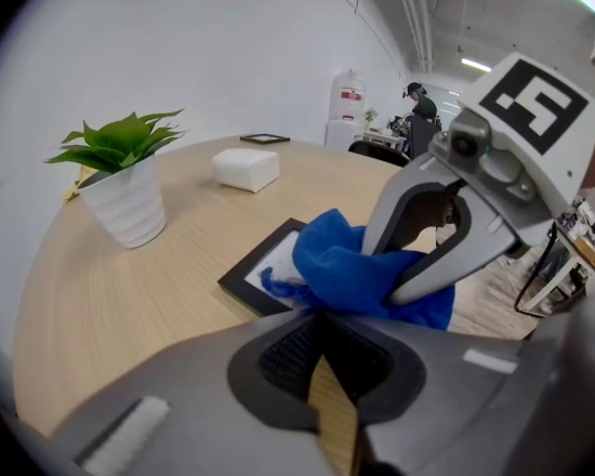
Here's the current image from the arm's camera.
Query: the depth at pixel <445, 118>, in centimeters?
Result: 238.6
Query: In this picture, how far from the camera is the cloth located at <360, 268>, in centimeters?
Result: 8.9
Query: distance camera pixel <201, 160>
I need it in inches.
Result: 17.4
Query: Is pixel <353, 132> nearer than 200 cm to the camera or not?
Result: Yep
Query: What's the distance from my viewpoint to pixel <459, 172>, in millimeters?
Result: 76
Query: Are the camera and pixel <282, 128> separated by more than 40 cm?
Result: Yep
